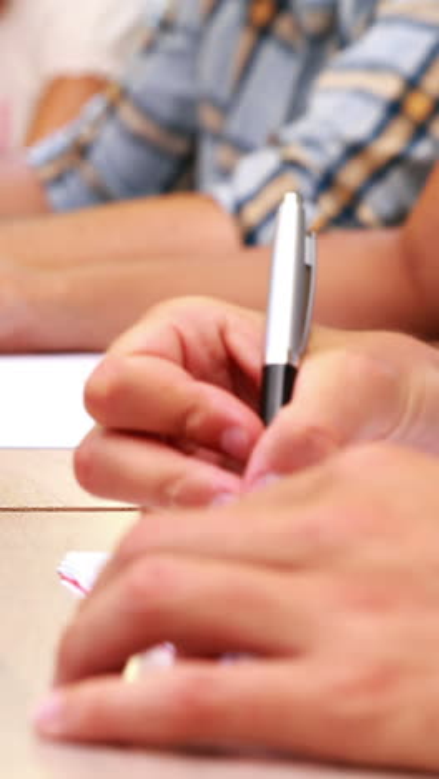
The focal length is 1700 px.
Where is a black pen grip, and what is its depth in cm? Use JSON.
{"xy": [276, 390], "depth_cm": 55.0}
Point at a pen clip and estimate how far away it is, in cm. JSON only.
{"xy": [310, 285], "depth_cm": 60.6}
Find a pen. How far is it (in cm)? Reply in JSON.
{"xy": [288, 305], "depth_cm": 57.8}
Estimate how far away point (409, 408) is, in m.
0.559
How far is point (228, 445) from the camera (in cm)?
53.2
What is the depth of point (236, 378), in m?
0.599
